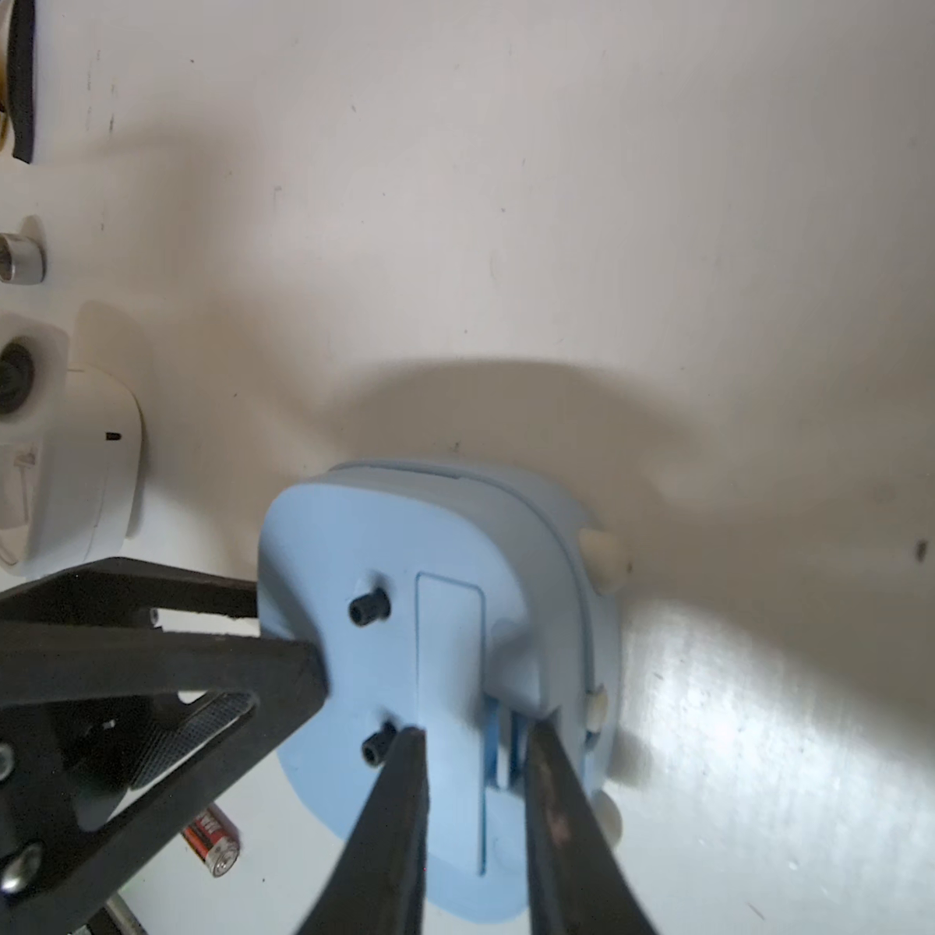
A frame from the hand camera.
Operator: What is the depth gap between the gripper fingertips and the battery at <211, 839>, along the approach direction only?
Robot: The approach-axis offset between the TCP and the battery at <211, 839> is 0.08m.
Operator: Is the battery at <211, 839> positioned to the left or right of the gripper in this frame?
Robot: With the gripper as reference, the battery at <211, 839> sits to the left.
